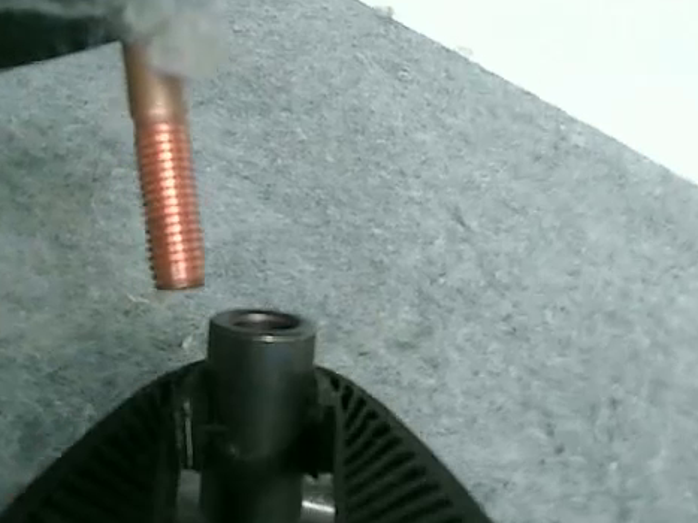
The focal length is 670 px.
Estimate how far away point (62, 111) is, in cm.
31.0
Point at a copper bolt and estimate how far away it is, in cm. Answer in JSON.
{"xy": [159, 111], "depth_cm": 11.4}
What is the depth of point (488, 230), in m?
0.327
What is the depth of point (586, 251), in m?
0.335
